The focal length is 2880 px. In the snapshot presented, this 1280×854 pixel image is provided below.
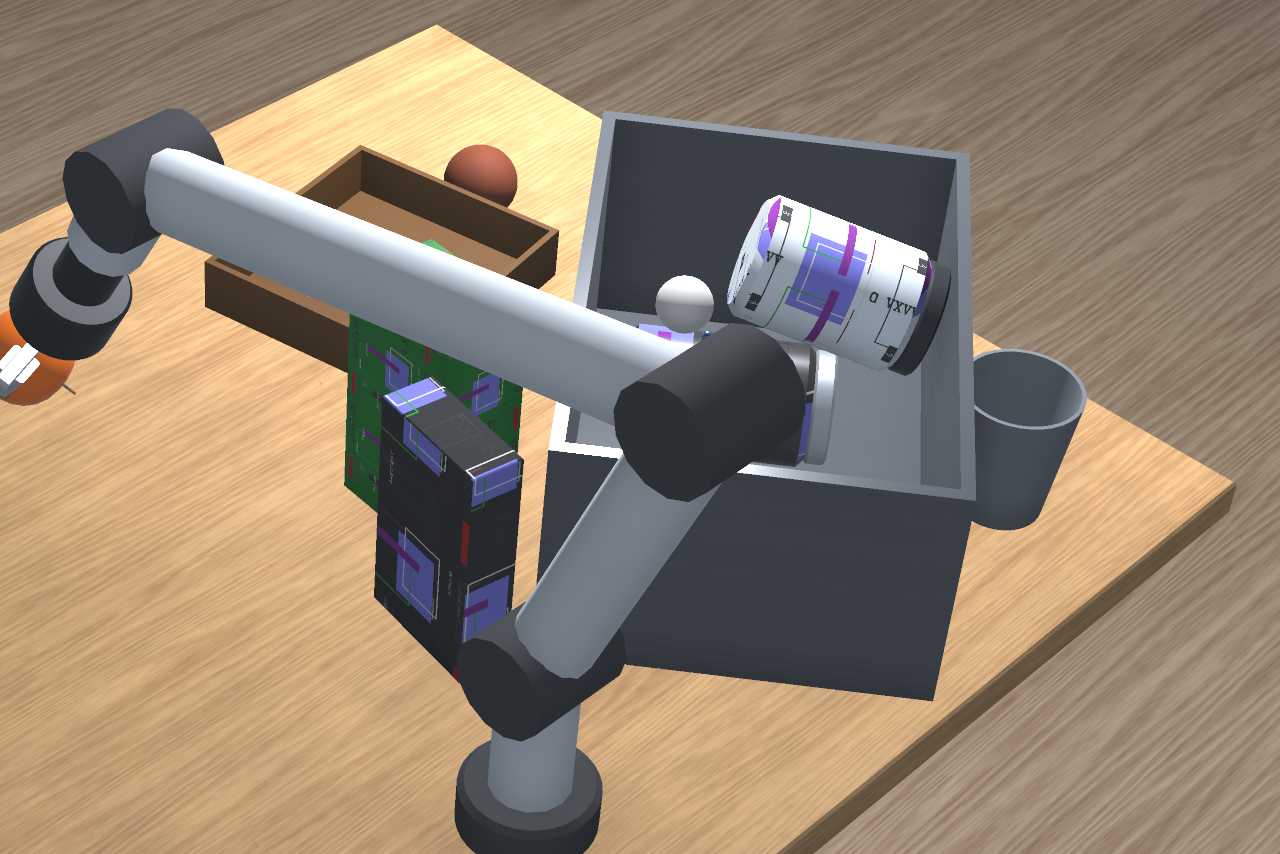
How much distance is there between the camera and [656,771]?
1.775m

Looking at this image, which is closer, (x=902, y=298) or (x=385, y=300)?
(x=385, y=300)

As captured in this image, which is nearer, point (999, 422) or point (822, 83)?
point (999, 422)

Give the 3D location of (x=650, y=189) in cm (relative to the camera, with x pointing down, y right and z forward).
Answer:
(-17.0, 0.8, 206.2)

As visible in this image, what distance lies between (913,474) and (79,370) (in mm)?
590

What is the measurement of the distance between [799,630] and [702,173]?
392mm

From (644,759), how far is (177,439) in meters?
0.424

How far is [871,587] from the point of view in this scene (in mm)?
1788

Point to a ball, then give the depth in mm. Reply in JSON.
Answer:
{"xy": [484, 173], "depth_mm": 2173}

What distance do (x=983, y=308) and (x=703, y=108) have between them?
1.621 feet

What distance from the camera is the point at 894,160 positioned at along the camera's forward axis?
203.1cm

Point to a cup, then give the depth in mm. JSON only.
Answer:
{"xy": [1020, 432], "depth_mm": 1911}

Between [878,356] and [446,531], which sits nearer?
[446,531]

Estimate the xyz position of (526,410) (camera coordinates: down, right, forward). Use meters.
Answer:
(-0.012, -0.080, 2.037)

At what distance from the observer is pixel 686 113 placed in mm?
3584

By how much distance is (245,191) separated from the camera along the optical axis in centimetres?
165.5

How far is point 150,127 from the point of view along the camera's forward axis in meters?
1.723

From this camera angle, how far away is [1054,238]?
11.299 ft

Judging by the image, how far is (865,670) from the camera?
72.15 inches
